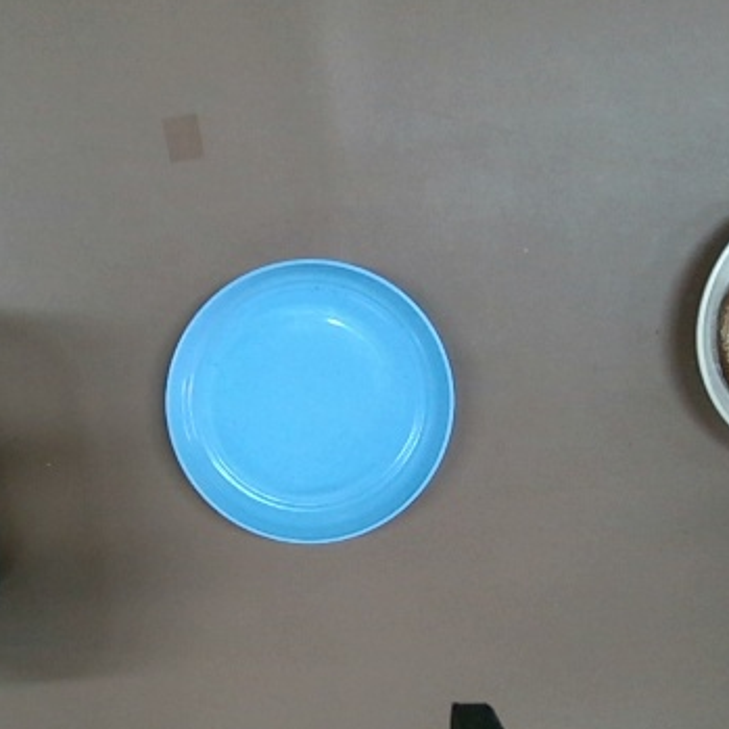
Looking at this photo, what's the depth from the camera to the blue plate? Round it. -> 58 cm
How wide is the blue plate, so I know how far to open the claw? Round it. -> 20 cm
